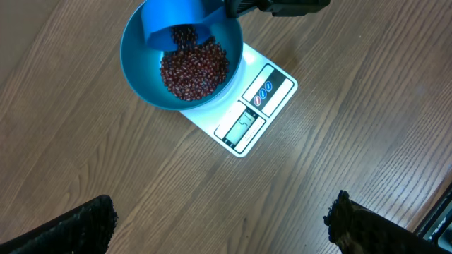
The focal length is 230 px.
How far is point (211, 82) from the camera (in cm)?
34.8
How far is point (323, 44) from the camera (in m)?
0.370
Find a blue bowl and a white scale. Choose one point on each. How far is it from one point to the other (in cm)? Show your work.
Blue bowl: at (140, 57), depth ≈ 33.5 cm
White scale: at (234, 118), depth ≈ 36.4 cm
Offset across the image ≈ 16.6 cm
Depth offset = 36.4 - 33.5 = 2.9 cm
Total distance = sqrt(offset across the image^2 + depth offset^2) = sqrt(16.6^2 + 2.9^2) = 16.9 cm
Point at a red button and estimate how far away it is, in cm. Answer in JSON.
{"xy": [258, 101], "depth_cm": 36.1}
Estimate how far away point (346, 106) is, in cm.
35.9
